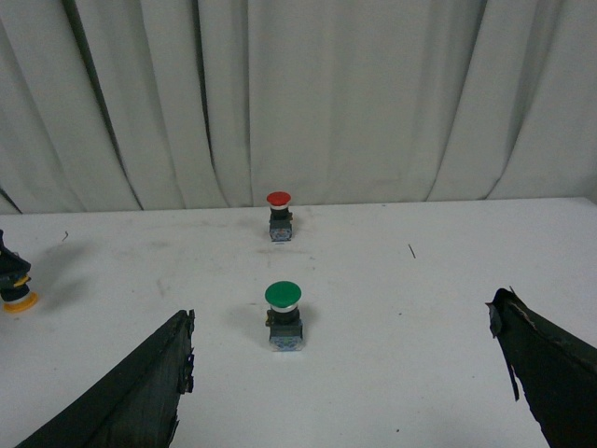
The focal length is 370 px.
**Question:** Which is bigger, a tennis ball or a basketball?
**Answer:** A basketball is bigger than a tennis ball.

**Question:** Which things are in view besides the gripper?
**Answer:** Three push buttons, a white tabletop and a curtain

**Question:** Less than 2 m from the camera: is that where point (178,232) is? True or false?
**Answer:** True.

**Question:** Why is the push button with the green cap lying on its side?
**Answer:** The green-capped button isn't lying on its side; it is standing upright.

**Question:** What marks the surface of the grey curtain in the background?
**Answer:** It has vertical folds running down it.

